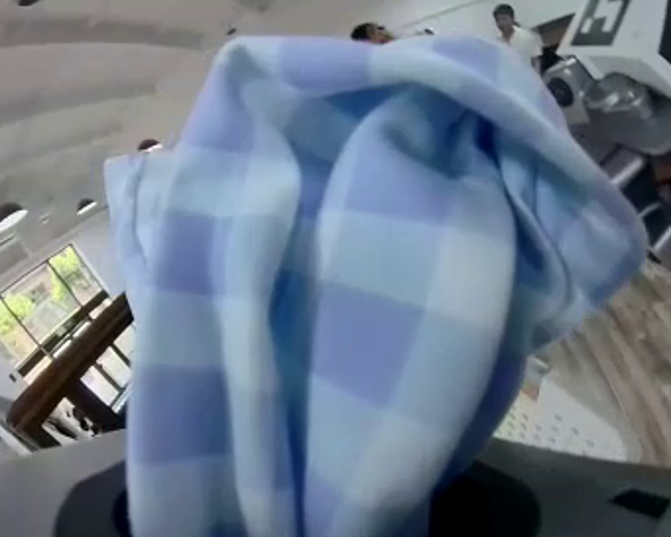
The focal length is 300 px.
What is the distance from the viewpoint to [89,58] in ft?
9.697

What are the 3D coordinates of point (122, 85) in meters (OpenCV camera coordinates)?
(-4.043, -3.654, 4.386)

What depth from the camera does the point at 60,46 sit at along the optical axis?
2.253 metres

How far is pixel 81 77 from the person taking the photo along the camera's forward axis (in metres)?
3.247

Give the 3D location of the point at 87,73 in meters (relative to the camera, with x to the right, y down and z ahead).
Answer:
(-3.860, -3.199, 3.275)

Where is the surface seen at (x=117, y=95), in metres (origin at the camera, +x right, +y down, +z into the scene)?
(-4.125, -3.428, 4.355)

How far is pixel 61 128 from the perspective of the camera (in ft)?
12.961

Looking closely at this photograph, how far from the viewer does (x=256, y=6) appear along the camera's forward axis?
168.11 inches

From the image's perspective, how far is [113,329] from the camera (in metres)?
0.694

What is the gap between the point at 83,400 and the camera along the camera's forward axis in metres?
0.571

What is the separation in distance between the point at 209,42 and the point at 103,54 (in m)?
2.410

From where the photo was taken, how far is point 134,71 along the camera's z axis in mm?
4229

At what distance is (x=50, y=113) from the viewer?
315.2cm
